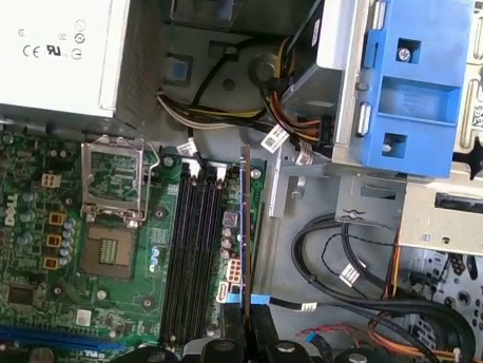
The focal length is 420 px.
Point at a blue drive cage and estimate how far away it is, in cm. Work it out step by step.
Position in the image: (417, 56)
Edge pixels: (362, 75), (461, 89)
Apparent span = √((461 - 362)² + (89 - 75)²) = 100 px
True span ≈ 4.5 cm
Distance = focal length × true span / apparent span = 420 × 4.5 / 100 = 18.9 cm
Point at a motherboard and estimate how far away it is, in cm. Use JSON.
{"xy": [74, 284], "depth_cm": 34.5}
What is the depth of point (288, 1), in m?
0.246
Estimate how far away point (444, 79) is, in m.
0.188
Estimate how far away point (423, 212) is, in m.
0.199
